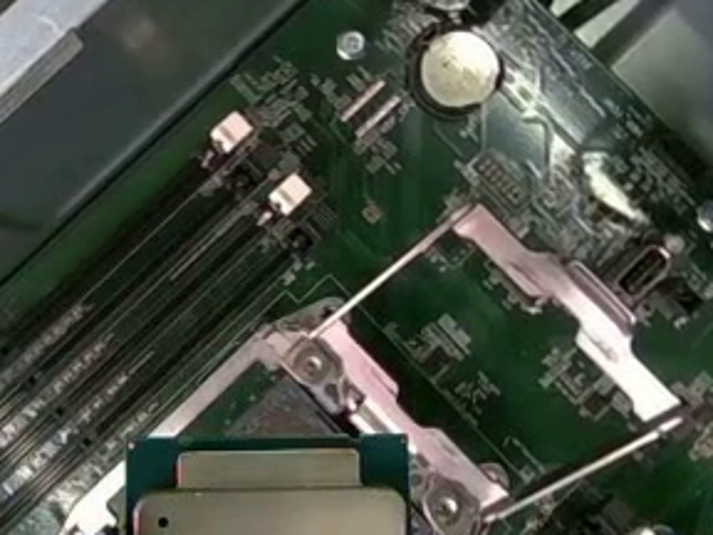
Prompt: Relative to the camera, is the surface at (573, 127) nearer than the surface at (610, 320)? Reply YES or NO.
Response: NO

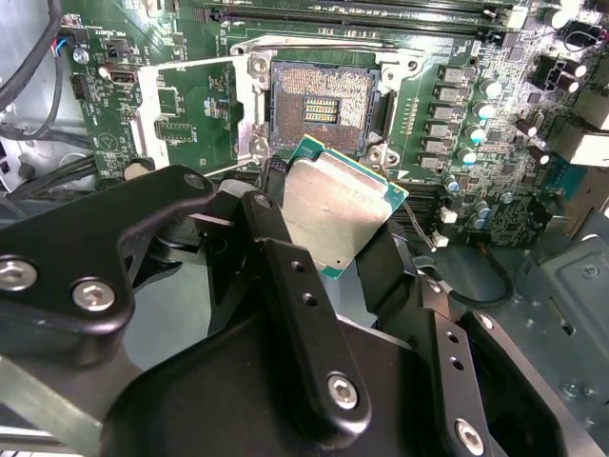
Prompt: Relative to the camera, is the surface at (408, 384) nearer than the surface at (148, 416)? Reply YES or NO.
Response: NO

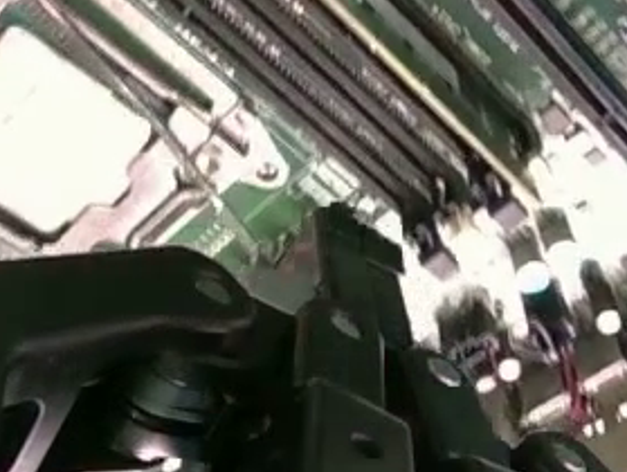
Prompt: Relative to the camera, is the surface at (156, 378) nearer than the surface at (522, 14)? Reply YES or NO.
Response: YES

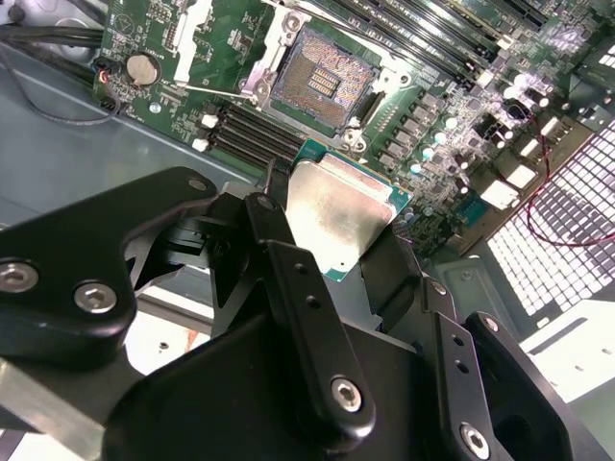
Prompt: Relative to the camera, is the surface at (391, 258) nearer than the surface at (276, 89)? Reply YES or NO.
Response: YES

